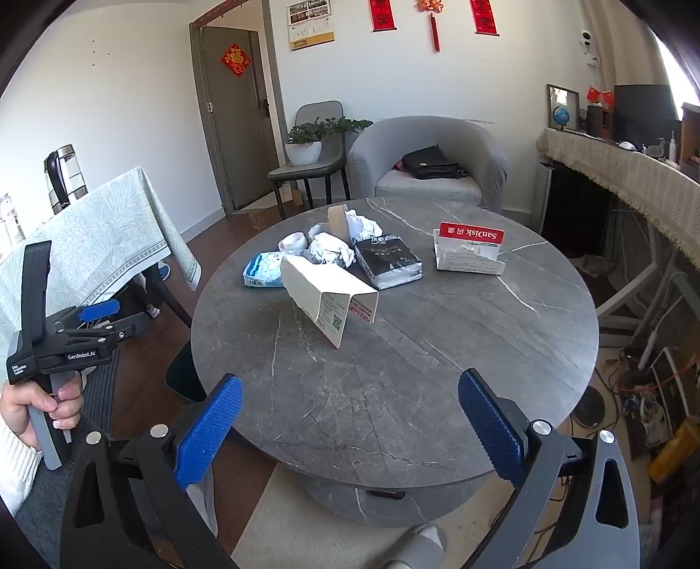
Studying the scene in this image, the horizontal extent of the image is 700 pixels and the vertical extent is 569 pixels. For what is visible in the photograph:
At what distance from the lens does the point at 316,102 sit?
146.2 cm

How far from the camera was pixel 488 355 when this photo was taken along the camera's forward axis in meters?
0.186

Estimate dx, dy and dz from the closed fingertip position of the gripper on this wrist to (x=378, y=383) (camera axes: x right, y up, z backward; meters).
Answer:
(0.019, -0.026, -0.053)

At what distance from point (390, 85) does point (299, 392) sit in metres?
1.755

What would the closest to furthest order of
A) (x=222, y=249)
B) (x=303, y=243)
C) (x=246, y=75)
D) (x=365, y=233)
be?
1. (x=365, y=233)
2. (x=303, y=243)
3. (x=222, y=249)
4. (x=246, y=75)

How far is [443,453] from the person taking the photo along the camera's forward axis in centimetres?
13.3

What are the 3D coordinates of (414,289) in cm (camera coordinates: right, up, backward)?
(6.4, 0.6, -26.3)

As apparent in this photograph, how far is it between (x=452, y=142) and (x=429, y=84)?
0.428 m

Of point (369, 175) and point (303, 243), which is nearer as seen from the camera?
point (303, 243)

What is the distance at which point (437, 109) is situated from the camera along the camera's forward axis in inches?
50.12

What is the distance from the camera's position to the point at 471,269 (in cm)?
26.8

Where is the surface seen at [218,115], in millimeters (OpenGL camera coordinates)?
(-1210, 1648, -1842)

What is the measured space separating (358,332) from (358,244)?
0.118 m

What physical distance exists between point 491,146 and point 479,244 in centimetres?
99.0

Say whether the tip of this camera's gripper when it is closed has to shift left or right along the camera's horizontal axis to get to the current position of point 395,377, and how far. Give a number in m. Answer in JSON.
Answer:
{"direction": "right", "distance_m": 0.032}

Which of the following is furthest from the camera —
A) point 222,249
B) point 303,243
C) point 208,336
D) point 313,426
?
point 222,249

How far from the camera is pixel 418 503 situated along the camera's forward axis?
376 mm

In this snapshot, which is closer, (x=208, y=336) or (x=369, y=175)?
(x=208, y=336)

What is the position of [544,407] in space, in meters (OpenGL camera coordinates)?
(0.136, -0.079, -0.139)

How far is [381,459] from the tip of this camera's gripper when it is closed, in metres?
0.064

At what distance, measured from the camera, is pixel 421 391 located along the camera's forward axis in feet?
0.562

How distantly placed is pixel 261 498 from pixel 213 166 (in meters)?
2.516

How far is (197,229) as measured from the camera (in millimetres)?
2051

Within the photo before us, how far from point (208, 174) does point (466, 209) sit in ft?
7.798

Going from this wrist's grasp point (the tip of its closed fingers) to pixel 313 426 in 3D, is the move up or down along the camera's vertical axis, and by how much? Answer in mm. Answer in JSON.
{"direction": "down", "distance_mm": 50}

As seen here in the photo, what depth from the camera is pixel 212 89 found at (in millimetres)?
1659

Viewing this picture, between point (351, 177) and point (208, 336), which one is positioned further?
point (351, 177)
